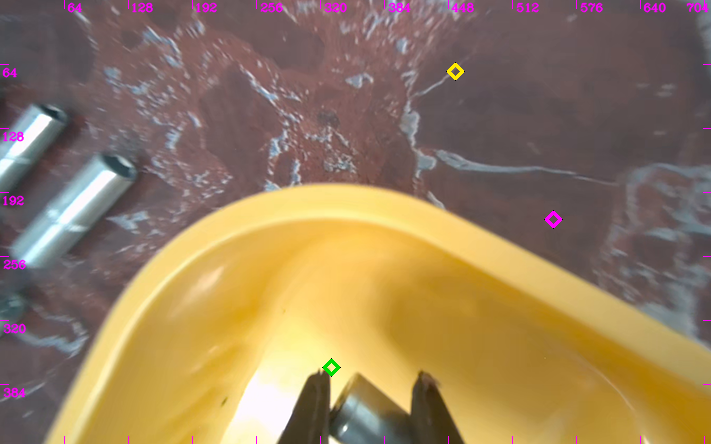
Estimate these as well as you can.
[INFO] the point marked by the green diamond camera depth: 13.1 cm
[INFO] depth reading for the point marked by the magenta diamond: 11.9 cm
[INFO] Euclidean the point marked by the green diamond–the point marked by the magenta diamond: 9.1 cm
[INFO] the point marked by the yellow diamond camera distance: 12.2 cm
